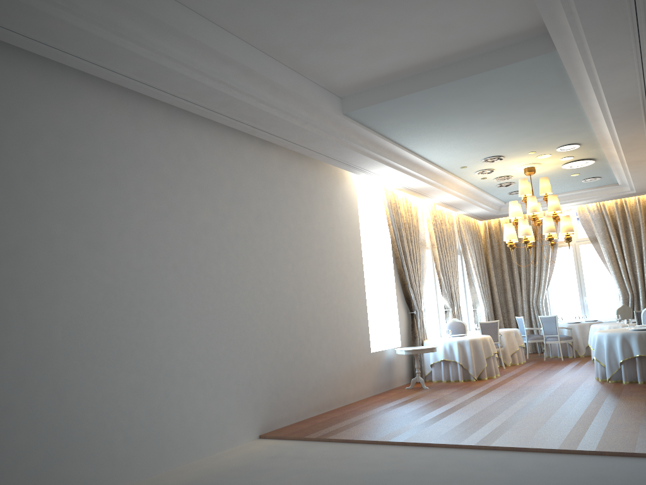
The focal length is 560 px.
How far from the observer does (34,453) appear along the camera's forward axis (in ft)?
15.8

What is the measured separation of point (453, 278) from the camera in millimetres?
14316

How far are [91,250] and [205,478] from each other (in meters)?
2.55

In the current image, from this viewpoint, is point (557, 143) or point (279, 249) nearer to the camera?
point (279, 249)

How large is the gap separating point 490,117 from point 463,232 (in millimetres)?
7388

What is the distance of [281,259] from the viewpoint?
27.5 ft

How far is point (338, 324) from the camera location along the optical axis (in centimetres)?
952

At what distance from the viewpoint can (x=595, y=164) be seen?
12248 millimetres

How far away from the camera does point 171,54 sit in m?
5.53

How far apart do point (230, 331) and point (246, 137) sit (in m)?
2.79

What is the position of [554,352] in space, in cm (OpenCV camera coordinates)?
(603, 285, 1456)

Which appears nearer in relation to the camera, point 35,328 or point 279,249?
point 35,328

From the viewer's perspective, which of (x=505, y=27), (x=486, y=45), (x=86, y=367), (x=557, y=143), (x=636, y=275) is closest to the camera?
(x=86, y=367)

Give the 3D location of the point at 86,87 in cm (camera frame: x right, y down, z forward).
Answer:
(-246, -161, 582)

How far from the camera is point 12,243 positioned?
493 cm

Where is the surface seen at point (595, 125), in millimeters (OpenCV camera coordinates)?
(4546, -1944, 9343)

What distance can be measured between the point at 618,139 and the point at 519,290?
7635mm

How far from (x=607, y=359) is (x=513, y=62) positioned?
561 cm

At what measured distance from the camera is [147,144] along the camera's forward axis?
6.42 meters

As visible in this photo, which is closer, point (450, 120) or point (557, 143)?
point (450, 120)

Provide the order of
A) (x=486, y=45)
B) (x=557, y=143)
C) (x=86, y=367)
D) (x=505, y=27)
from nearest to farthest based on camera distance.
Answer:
(x=86, y=367), (x=505, y=27), (x=486, y=45), (x=557, y=143)

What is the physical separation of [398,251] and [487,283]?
6016 millimetres

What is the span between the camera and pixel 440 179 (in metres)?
12.0
